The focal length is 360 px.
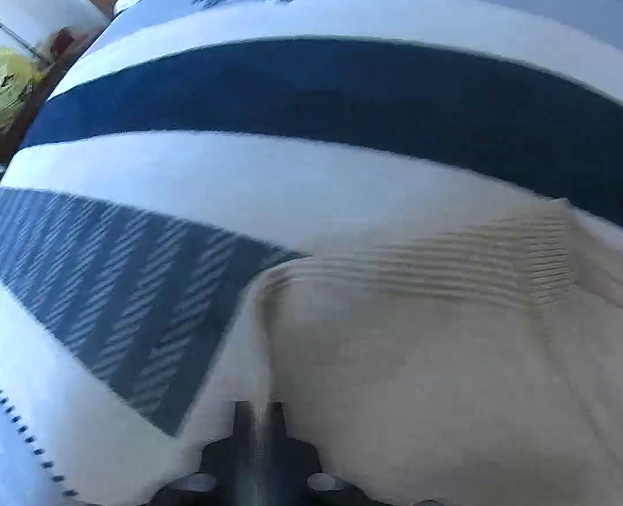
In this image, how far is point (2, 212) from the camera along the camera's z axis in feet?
0.850

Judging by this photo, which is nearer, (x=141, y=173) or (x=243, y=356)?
(x=243, y=356)

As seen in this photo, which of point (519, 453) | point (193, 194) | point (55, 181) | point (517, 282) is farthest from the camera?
point (55, 181)

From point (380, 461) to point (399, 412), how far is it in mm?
16

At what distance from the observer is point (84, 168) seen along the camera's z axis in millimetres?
212

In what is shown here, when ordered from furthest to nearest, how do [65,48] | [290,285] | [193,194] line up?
[65,48]
[193,194]
[290,285]

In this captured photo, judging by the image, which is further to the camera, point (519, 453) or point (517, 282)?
point (517, 282)

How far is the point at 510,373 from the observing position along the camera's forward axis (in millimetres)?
90

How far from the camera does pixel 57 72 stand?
0.935 metres

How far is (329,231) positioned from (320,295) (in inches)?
0.97

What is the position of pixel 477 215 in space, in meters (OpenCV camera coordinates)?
(0.058, -0.015, 0.114)

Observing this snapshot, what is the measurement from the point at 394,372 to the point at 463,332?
0.025 meters

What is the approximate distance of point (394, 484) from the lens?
3.35 inches

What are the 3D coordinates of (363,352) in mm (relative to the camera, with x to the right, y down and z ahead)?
(17, 30, 106)

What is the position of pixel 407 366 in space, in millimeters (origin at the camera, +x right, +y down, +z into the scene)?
(30, 33, 100)

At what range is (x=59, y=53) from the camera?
1268 mm

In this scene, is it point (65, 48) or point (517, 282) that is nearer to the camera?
point (517, 282)

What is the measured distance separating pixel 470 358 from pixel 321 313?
51mm

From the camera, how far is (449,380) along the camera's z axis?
95mm

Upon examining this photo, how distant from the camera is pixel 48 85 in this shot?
0.907m

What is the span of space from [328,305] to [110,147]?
0.197 meters

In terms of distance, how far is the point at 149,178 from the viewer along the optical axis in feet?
0.578

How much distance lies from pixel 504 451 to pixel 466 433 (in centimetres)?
1.4
